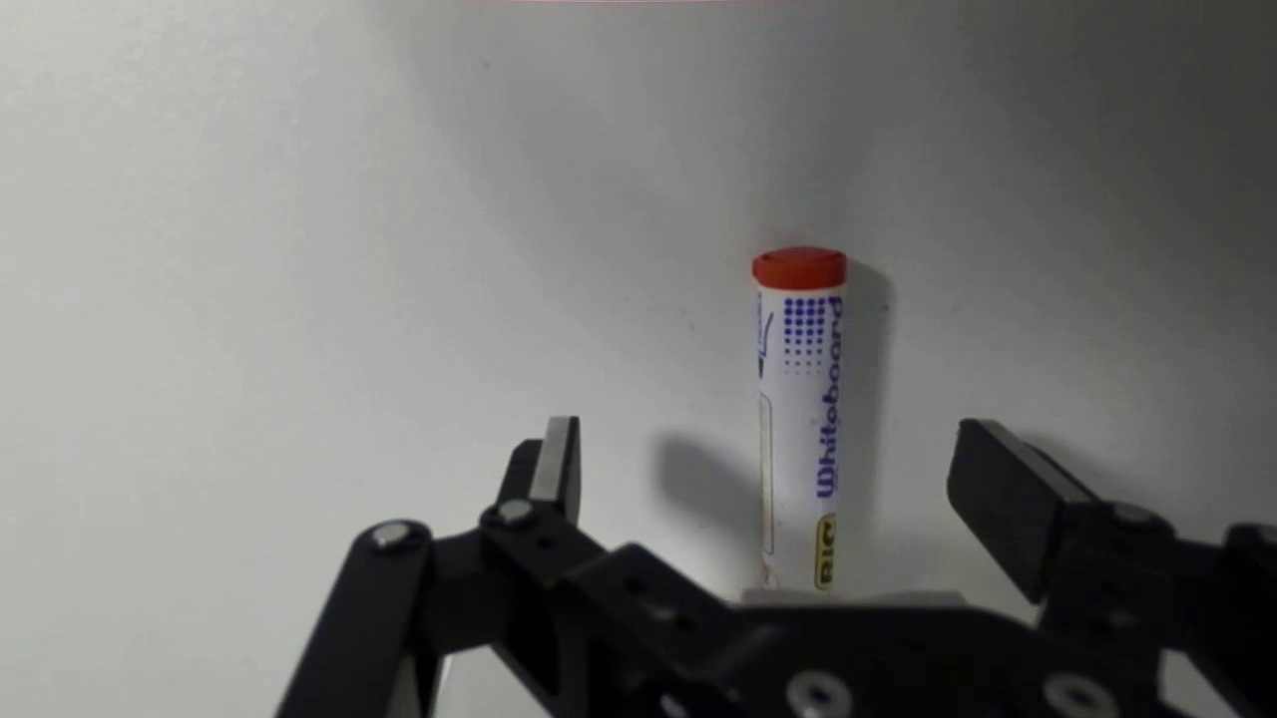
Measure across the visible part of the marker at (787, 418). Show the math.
Physical size ~ 2.0 cm
Edges: (759, 418), (839, 418)
Size in the image = 839 - 759 = 80 px
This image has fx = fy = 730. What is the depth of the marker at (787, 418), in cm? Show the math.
Depth = focal length * physical size / size in the image = 730 * 2.0 / 80 = 18.2 cm
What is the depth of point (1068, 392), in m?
0.19
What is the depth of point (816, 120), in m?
0.17
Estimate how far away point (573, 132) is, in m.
0.17
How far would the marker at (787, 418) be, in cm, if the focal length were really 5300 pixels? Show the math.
Depth = focal length * physical size / size in the image = 5300 * 2.0 / 80 = 132.5 cm
